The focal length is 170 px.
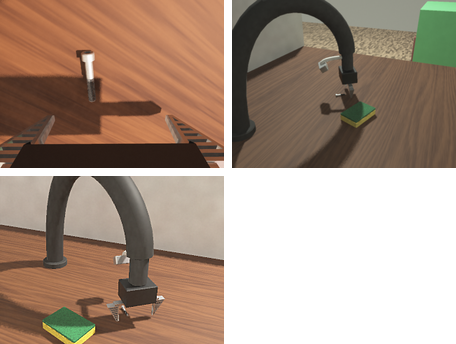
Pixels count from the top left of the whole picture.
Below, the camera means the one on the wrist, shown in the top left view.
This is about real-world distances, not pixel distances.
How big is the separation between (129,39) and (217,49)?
2.58 inches

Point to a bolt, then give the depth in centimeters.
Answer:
(89, 73), 12.0 centimeters

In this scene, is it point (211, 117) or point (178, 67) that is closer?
point (178, 67)

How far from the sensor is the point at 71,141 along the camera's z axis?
0.163 m

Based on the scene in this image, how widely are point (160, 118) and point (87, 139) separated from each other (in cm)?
7.3

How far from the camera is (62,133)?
158mm

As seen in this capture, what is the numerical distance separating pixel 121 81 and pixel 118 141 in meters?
0.069

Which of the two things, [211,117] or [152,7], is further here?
[211,117]

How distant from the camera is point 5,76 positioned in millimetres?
127

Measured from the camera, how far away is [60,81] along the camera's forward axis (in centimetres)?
13.1

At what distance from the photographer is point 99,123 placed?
0.153 m

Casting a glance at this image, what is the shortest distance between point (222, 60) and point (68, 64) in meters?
0.117

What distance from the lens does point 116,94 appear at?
0.454ft

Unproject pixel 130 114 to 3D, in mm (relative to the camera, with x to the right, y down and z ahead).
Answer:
(16, 28, 150)

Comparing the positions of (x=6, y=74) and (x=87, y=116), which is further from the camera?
(x=87, y=116)

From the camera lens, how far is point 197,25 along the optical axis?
113mm

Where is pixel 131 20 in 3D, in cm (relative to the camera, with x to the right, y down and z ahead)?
(1.3, -4.2, 11.0)

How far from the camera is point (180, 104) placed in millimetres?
146
